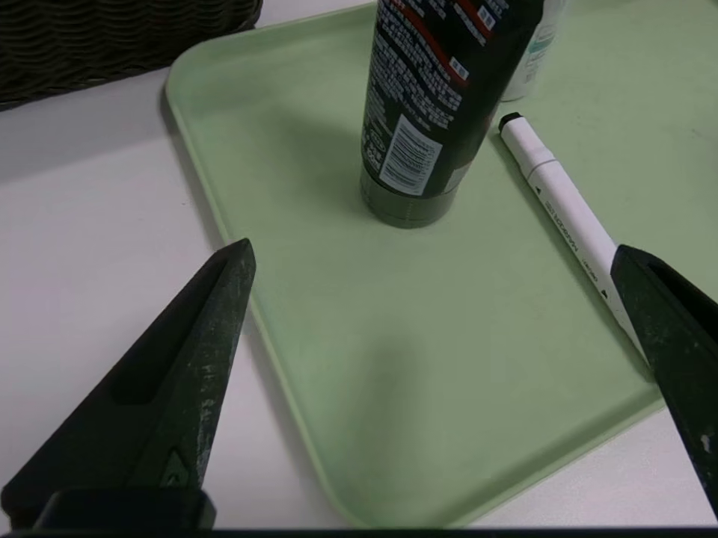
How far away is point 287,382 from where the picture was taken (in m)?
0.194

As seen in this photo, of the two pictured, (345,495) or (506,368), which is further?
(506,368)

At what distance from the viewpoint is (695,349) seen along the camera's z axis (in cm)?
8.4

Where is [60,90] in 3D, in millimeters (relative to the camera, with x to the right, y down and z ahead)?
(-156, -94, 264)

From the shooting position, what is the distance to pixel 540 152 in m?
0.237

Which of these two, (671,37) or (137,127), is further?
(671,37)

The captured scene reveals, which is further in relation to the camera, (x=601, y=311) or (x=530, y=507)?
(x=601, y=311)

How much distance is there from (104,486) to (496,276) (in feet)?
0.621

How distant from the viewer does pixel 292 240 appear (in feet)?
0.753

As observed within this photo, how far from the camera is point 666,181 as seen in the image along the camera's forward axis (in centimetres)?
25.2

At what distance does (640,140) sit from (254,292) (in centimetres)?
23.0

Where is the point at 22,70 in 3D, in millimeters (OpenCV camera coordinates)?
(-161, -96, 244)

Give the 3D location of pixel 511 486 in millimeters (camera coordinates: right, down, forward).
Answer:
(58, 83, 178)

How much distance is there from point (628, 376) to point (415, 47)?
6.40 inches

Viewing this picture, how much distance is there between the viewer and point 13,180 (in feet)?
0.798

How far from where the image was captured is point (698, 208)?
9.63 inches

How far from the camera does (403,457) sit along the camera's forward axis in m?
0.187

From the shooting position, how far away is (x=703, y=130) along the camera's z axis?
10.63 inches

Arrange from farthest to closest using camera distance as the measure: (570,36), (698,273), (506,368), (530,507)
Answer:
1. (570,36)
2. (698,273)
3. (506,368)
4. (530,507)

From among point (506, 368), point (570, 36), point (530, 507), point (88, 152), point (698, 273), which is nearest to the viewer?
point (530, 507)

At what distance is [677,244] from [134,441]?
25.8 centimetres

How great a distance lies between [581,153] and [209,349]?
238 millimetres

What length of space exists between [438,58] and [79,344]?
18.0 centimetres
